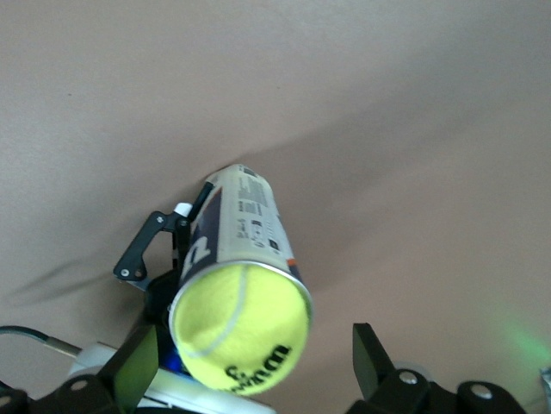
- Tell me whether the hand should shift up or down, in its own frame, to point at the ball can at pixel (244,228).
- Up
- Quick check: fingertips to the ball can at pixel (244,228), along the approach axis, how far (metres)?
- Roughly 0.036 metres
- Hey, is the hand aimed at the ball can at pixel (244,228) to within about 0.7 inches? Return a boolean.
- False
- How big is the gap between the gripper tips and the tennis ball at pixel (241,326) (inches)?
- Roughly 0.6 inches
